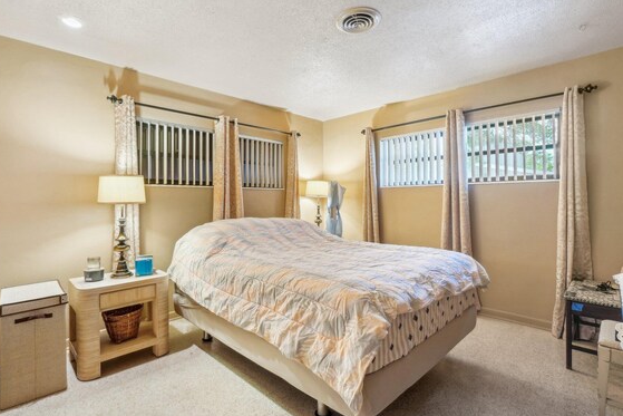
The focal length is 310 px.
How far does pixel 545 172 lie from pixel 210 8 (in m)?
3.31

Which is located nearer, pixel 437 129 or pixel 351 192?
pixel 437 129

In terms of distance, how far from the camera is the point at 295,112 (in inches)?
175

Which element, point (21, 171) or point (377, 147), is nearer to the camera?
point (21, 171)

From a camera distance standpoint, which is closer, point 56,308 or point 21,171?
point 56,308

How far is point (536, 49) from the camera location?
265 centimetres

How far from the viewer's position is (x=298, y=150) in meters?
4.49

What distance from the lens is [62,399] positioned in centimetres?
194

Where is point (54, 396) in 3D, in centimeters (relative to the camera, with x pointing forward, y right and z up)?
(197, -165, -120)

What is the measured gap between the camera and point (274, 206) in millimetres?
4224

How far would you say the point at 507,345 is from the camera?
2.74m

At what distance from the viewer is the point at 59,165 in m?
2.56

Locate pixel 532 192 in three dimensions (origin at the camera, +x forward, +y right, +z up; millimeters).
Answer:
(3156, 2210, 164)

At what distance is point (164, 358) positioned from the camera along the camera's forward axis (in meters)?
2.46

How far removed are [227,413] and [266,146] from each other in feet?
9.97

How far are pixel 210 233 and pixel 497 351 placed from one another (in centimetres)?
263

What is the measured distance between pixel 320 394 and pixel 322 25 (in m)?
2.37

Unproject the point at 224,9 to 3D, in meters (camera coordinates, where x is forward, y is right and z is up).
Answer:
(2.02, -0.58, 1.33)

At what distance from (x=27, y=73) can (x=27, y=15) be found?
1.76 feet

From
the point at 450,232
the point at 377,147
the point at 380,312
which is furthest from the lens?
the point at 377,147

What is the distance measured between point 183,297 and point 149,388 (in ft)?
2.75

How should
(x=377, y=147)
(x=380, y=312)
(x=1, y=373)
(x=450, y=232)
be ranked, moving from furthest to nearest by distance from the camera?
(x=377, y=147) > (x=450, y=232) > (x=1, y=373) > (x=380, y=312)

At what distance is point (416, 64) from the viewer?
291 cm
